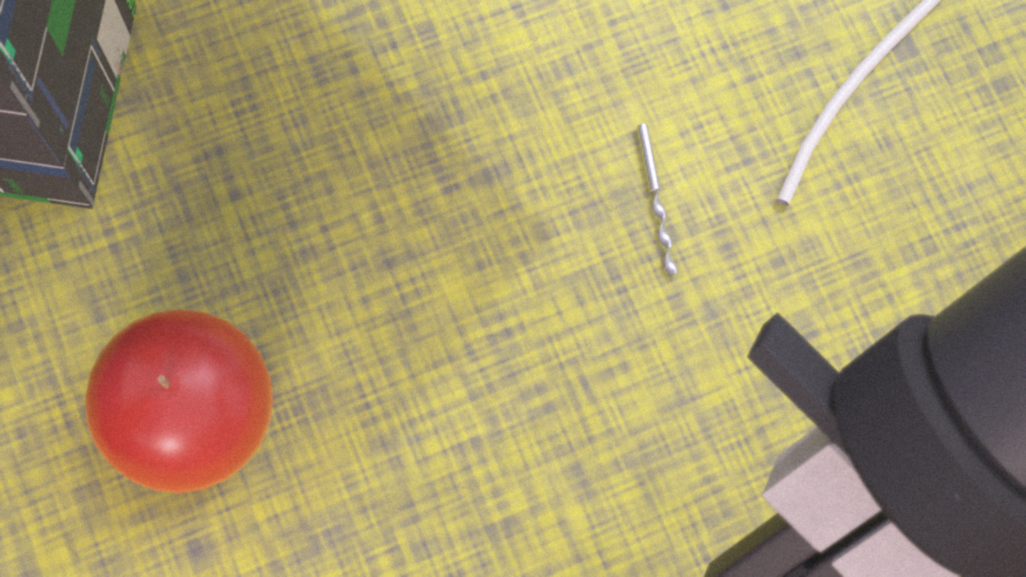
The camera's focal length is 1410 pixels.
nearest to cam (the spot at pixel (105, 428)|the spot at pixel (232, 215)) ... The spot at pixel (105, 428)
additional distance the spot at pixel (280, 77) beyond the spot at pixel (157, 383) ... 0.096 m
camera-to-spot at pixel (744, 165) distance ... 0.579 m
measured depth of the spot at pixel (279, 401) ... 0.541 m
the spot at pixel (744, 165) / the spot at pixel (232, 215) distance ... 0.209 m
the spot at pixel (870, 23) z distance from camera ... 0.600 m
